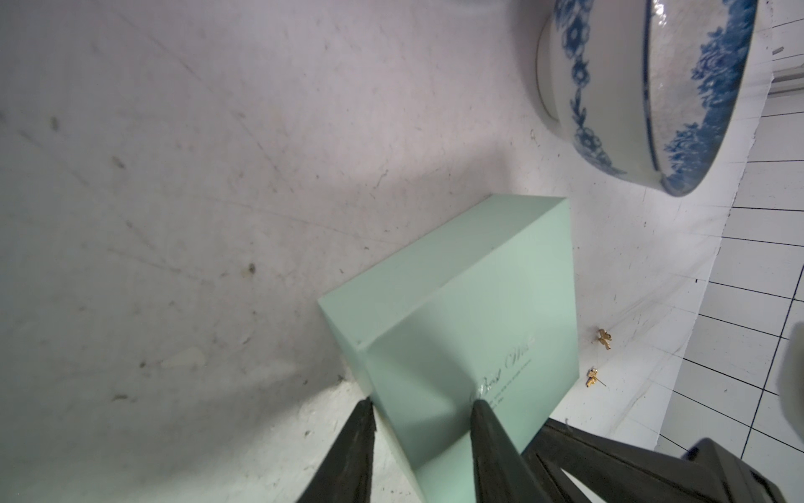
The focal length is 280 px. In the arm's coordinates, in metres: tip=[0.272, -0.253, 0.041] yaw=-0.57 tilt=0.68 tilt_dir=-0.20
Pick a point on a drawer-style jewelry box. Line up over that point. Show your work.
Drawer-style jewelry box: at (478, 304)
Going straight down, the gripper lands at: (409, 410)
Gap right in the image ≈ 0.017 m
Gap up in the image ≈ 0.036 m
Image right, in the arm's axes = (cos(yaw), sin(yaw)) = (cos(-0.57), sin(-0.57)) = (0.842, -0.540)
Image up, in the arm's axes = (-sin(yaw), cos(yaw)) = (0.540, 0.842)
Move = gap right * image right + gap up * image up = 0.017 * (0.842, -0.540) + 0.036 * (0.540, 0.842) = (0.034, 0.021) m
Goal = tip + move = (0.272, -0.253) + (0.034, 0.021) = (0.306, -0.232) m
Length of the move = sqrt(0.034^2 + 0.021^2) = 0.040 m
Lined up before the move (within 0.02 m)? 0.040 >= 0.02, so no
